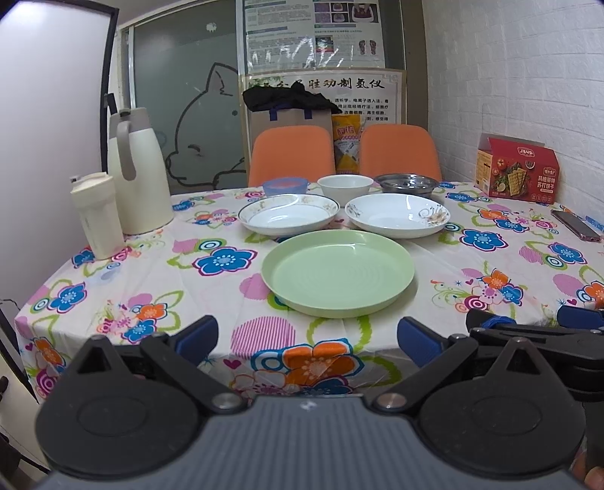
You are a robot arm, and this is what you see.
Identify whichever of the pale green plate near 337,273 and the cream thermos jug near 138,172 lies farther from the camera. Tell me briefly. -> The cream thermos jug, by depth.
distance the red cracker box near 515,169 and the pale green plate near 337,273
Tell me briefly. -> Approximately 60.5cm.
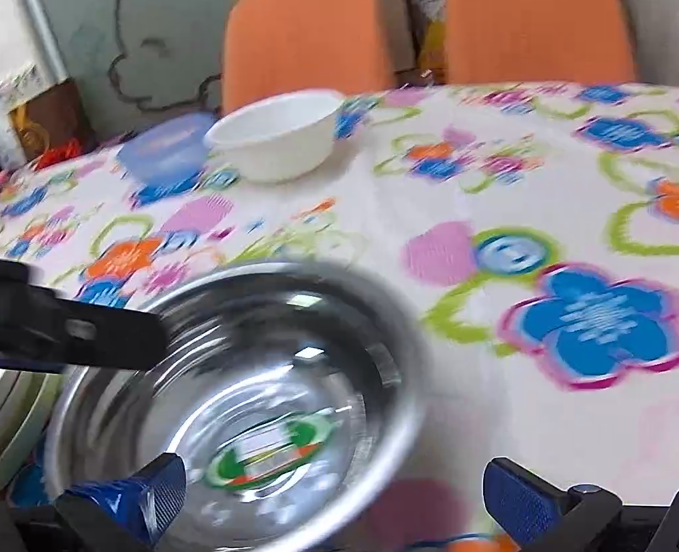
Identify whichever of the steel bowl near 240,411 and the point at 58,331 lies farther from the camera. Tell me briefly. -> The steel bowl near 240,411, by depth.
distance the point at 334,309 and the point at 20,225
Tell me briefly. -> Approximately 54.4cm.
